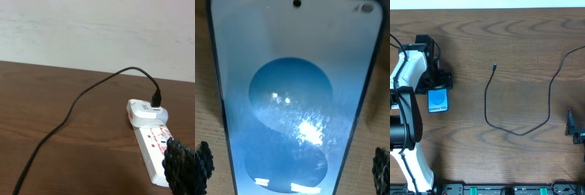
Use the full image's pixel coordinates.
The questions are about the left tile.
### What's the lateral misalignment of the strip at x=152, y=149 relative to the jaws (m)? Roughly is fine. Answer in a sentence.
The lateral move that lines the hand up with the strip at x=152, y=149 is 0.13m to the right.

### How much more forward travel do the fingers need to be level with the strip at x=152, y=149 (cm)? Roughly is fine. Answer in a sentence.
To be level with the strip at x=152, y=149, the gripper must still advance 16cm.

